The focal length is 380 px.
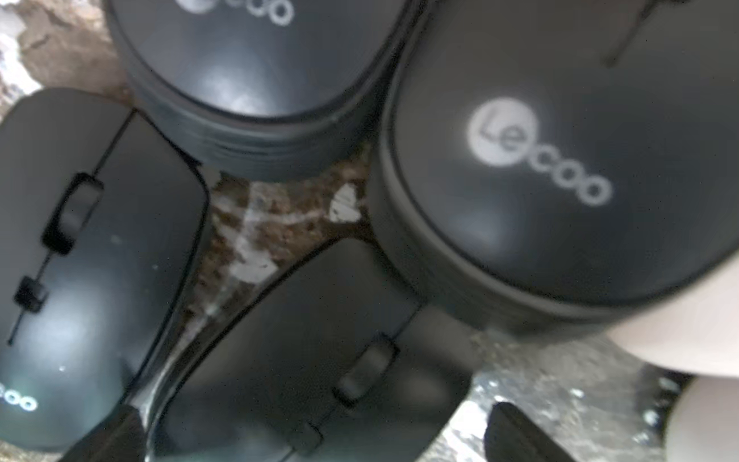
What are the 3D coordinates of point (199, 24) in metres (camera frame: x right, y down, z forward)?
(-0.028, -0.031, 0.057)

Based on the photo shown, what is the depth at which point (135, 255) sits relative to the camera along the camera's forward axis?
3.17 inches

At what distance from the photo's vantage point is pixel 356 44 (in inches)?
2.39

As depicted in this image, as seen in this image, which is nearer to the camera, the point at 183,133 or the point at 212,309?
the point at 183,133

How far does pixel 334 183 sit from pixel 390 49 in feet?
0.133

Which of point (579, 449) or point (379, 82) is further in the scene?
point (579, 449)

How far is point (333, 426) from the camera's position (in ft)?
0.296

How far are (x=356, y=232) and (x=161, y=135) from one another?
0.053 metres

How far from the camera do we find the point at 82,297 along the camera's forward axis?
0.258ft

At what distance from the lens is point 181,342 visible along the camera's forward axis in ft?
0.372

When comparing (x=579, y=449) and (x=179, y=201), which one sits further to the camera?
(x=579, y=449)

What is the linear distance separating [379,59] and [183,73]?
3.3 cm

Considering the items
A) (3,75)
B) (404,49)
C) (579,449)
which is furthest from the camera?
(579,449)

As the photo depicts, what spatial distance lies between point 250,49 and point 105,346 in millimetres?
72

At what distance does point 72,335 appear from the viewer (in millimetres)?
80

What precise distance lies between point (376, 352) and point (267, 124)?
2.10 inches

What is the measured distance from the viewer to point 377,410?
0.093 m

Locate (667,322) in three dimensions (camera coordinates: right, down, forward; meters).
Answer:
(0.062, 0.018, 0.092)

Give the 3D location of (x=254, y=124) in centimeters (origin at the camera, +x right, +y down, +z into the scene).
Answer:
(-2.1, -1.8, 6.6)

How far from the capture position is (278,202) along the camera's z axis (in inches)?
3.91

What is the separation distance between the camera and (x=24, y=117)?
0.242ft

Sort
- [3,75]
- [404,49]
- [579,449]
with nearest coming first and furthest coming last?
1. [404,49]
2. [3,75]
3. [579,449]
